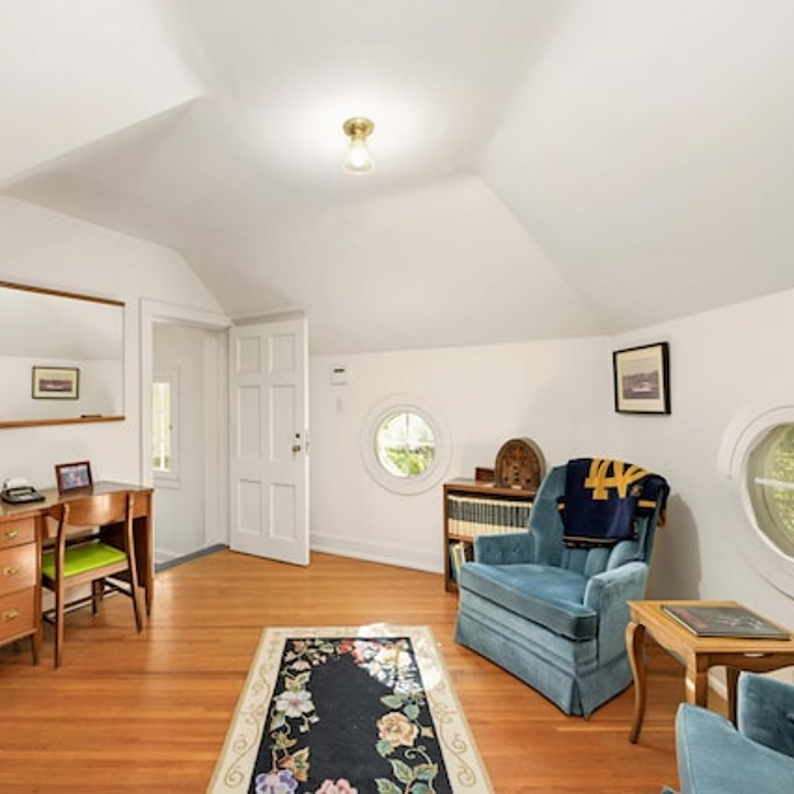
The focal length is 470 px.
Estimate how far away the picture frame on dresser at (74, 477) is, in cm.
286.4
